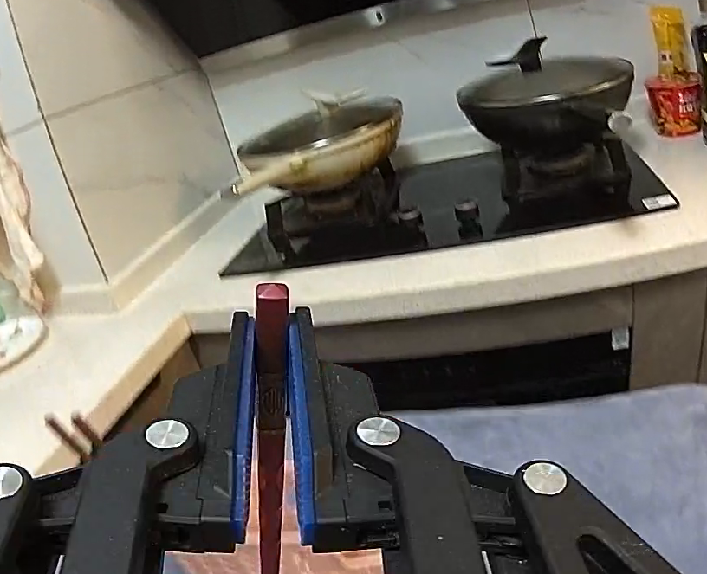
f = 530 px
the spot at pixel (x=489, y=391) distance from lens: 31 in
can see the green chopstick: no
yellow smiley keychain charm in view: no
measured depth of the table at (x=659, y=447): 17 in
